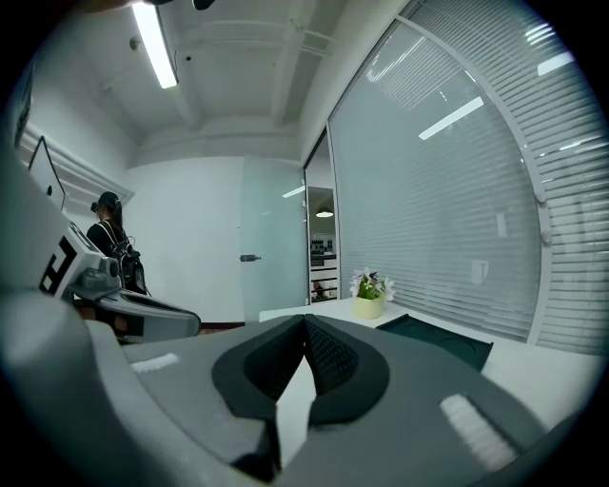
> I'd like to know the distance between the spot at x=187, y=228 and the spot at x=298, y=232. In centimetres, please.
The distance is about 158.4 cm.
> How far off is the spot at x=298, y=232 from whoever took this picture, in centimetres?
Close to 207.4 cm.
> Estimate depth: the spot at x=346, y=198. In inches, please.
It's about 41.8 in away.
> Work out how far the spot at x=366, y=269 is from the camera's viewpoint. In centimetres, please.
About 61.0 cm.
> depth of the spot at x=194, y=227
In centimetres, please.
170.1 cm, roughly.
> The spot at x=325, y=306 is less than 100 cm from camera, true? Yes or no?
yes
